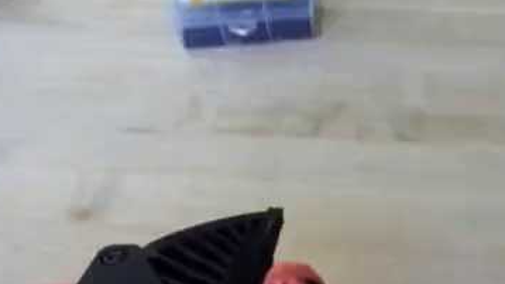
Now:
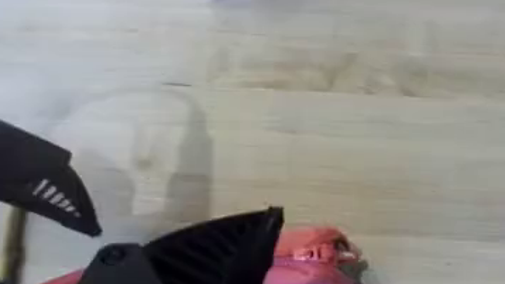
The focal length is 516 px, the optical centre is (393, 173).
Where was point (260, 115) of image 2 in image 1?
[230, 161]
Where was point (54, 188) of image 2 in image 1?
moved
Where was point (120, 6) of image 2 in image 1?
[91, 58]
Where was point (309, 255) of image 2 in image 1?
out of view
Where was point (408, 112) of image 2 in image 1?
[405, 158]
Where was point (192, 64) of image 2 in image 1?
[160, 111]
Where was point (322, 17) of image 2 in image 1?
[310, 68]
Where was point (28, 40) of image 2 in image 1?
out of view
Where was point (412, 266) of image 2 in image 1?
out of view
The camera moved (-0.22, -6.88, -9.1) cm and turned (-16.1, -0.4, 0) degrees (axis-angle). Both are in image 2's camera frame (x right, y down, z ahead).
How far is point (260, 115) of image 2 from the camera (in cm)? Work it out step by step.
Match in image 1: (230, 161)
Lens distortion: small
Corrected for the turn = (230, 161) rotated by (16.1, 0.4, 0) degrees = (226, 11)
Shift in y = 11 - 115 = -104 px
Pixels from centre = 11 - 173 = -162 px
Depth = (focal length × move down - pixels from centre × move ahead) / shift = (516 × (-6.88) - (-162) × (-9.1)) / (-104) = (-3550.08 - 1474.2) / (-104) = -5024.28 / (-104) = 48.3 cm
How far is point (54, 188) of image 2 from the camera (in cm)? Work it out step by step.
Match in image 1: it moved, so can't triangulate
Depth by eye ≈ 36.4 cm
